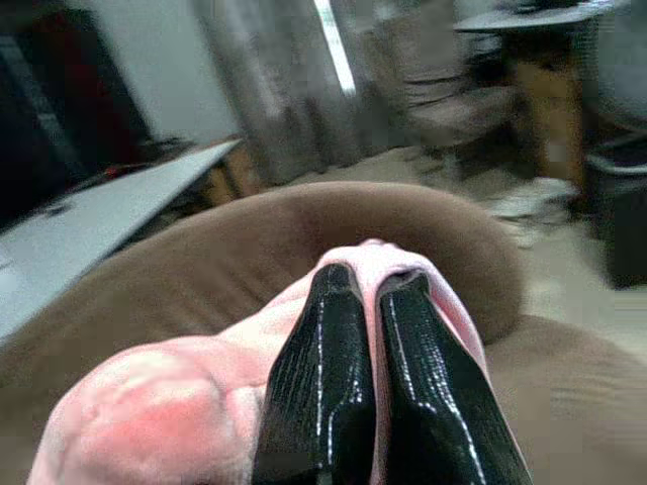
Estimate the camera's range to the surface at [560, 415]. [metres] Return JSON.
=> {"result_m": 0.493}
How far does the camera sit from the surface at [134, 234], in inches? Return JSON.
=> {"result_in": 31.3}
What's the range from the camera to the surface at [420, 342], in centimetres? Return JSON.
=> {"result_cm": 6.5}
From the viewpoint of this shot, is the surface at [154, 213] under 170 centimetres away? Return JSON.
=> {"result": true}
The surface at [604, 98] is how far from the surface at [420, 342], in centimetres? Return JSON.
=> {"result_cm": 116.0}
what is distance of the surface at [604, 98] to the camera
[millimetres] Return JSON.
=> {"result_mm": 970}
